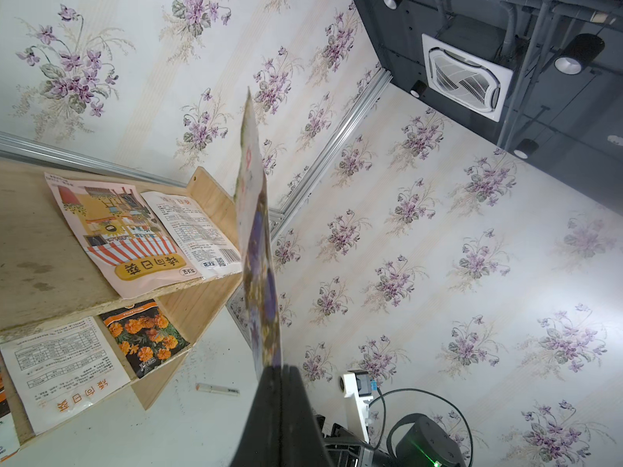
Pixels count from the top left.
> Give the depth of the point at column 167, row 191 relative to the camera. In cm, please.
43.7 cm
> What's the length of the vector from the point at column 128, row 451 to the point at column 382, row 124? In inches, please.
40.0 in
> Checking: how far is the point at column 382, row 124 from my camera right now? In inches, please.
34.3 in
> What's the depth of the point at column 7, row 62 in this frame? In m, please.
0.309 m
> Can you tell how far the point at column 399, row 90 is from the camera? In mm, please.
857 mm
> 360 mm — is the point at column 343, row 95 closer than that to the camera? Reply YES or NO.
NO
